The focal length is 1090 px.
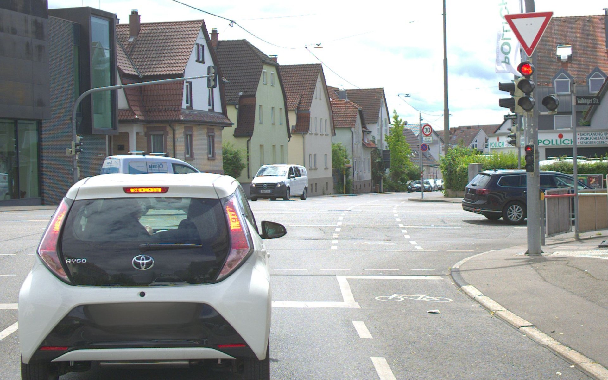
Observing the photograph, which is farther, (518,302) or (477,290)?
(477,290)

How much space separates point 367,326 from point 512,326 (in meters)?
1.46

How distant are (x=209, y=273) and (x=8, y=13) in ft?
135

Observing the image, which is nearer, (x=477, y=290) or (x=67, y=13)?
(x=477, y=290)

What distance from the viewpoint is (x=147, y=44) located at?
67.0 m

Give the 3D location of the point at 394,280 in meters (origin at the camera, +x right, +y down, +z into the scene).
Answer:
(1.29, 1.30, 15.10)

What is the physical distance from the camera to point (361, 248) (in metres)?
21.1

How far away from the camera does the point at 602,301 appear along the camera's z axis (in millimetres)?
11919

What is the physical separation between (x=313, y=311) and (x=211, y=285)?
16.3 ft

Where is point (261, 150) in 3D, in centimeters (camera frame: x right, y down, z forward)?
(-288, -250, 7689)

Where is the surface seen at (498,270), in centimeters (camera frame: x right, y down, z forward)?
(285, 122, 1575)

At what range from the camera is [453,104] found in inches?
2343

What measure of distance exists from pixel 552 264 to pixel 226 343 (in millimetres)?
10379

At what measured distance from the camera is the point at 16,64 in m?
46.0

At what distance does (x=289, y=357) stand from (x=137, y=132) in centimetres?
5692

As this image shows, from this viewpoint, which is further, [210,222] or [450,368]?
[450,368]

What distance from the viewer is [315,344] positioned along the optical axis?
9413 mm

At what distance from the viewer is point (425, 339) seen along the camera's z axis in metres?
9.88

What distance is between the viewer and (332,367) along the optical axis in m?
8.37

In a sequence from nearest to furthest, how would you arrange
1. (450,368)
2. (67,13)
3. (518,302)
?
(450,368)
(518,302)
(67,13)

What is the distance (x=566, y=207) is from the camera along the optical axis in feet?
71.5

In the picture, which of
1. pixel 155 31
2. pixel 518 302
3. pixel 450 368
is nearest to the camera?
pixel 450 368

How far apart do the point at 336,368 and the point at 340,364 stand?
0.52 ft
